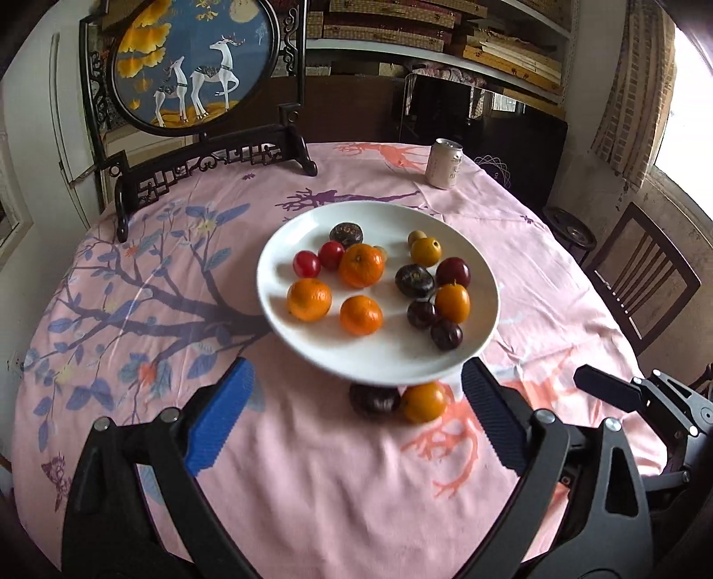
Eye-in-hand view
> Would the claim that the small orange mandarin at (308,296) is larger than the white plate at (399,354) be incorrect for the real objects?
Yes
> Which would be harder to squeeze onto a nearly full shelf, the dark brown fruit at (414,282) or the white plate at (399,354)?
The white plate
